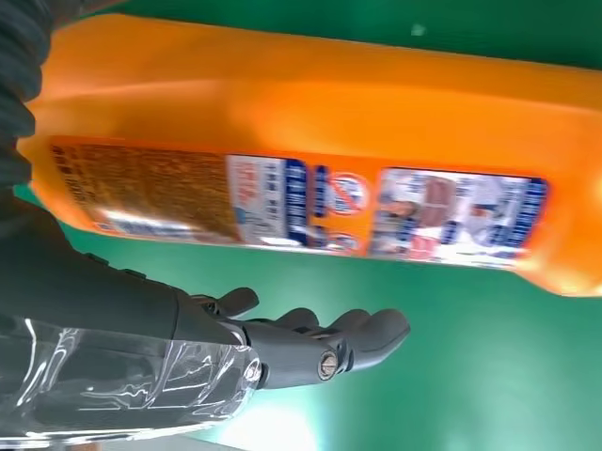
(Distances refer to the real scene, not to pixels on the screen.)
Input: Measure how far the spot at pixel (x=321, y=113) and the spot at pixel (x=408, y=96) are from each other. No need to be exact. Tell me briefly.
Output: Around 0.03 meters.
Input: is the spot at pixel (x=81, y=75) closer than 0.3 meters to the camera
True or false?
Output: True.
Input: Estimate depth: the bottle located at (x=367, y=141). No need to be exact. Tell me briefly.
Output: Somewhere near 0.13 meters.
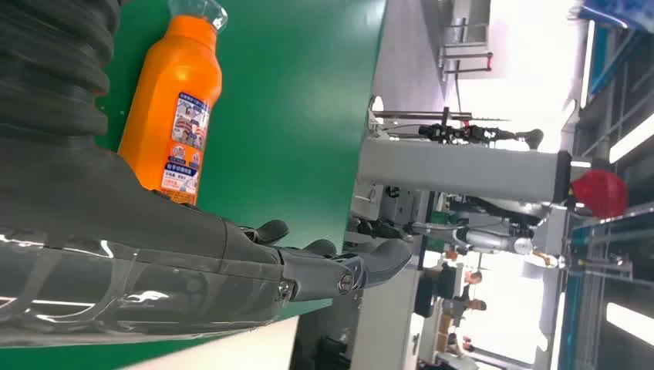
Input: is the spot at pixel (x=493, y=164) closer than 2 meters to the camera
True or false?
Output: True.
